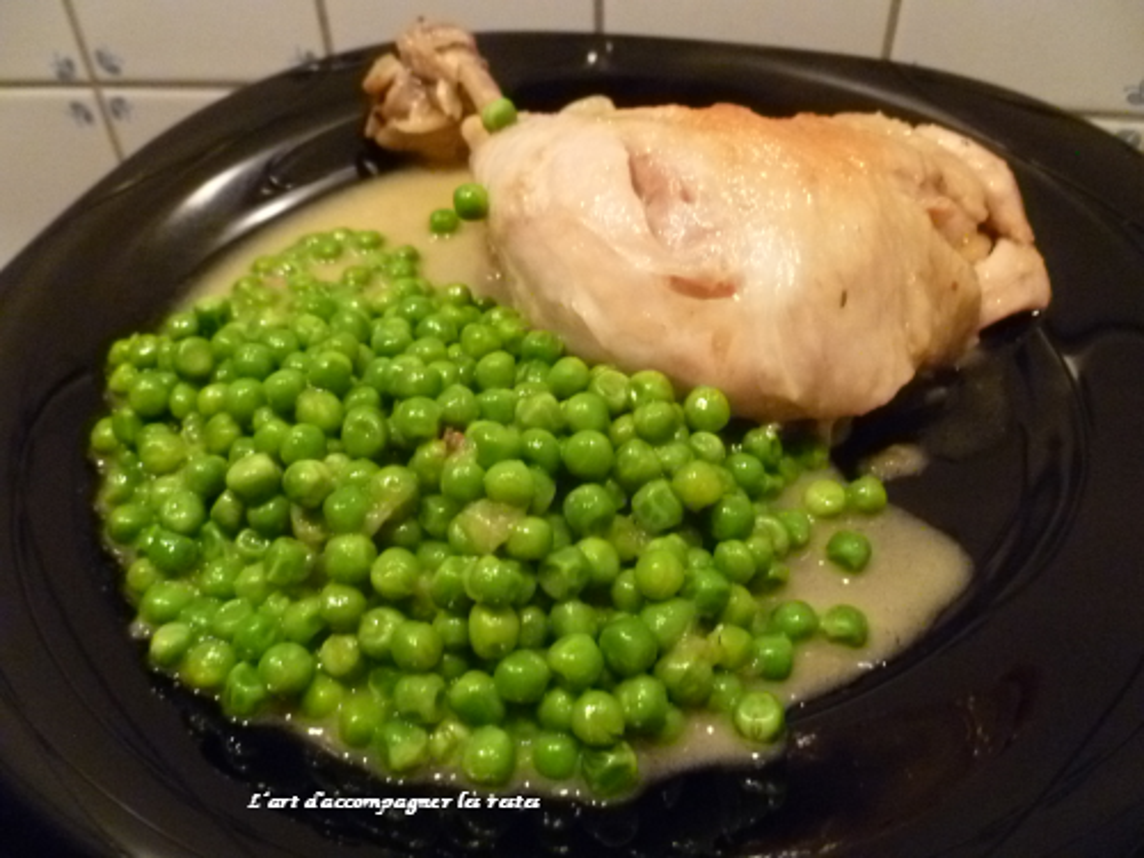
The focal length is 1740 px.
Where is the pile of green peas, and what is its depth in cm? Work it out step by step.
Pixel: (454, 525)
Edges: (97, 422), (859, 641)
Apparent size = √((859 - 97)² + (641 - 422)²) = 793 px
Actual size ≈ 14.3 cm
Depth = focal length × actual size / apparent size = 1740 × 14.3 / 793 = 31.4 cm
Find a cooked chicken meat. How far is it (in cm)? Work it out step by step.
Pixel: (756, 245)
Edges: (490, 218), (1044, 277)
Apparent size = √((1044 - 490)² + (277 - 218)²) = 557 px
Actual size ≈ 10.8 cm
Depth = focal length × actual size / apparent size = 1740 × 10.8 / 557 = 33.7 cm
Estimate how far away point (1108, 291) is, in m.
0.372
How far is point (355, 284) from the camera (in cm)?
38.0
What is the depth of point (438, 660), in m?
0.299
